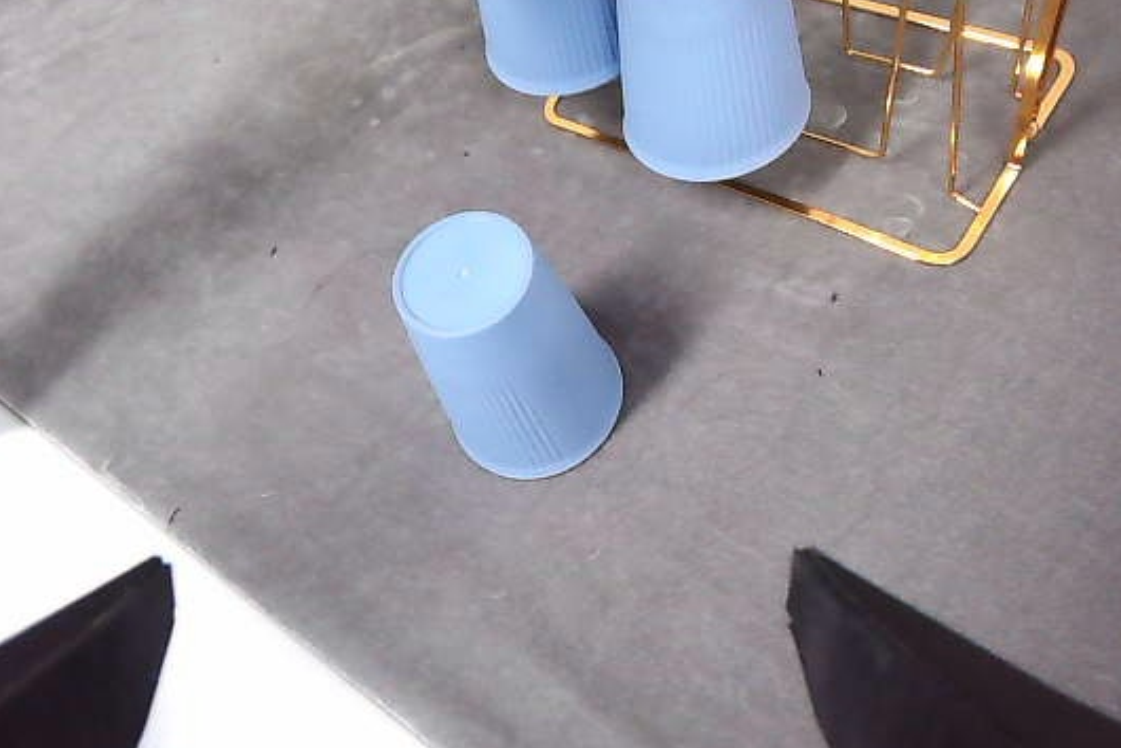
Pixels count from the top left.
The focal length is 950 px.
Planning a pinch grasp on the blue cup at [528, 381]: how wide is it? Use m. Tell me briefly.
Probably around 0.067 m.

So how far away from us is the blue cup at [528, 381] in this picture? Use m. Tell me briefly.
0.370 m or so.

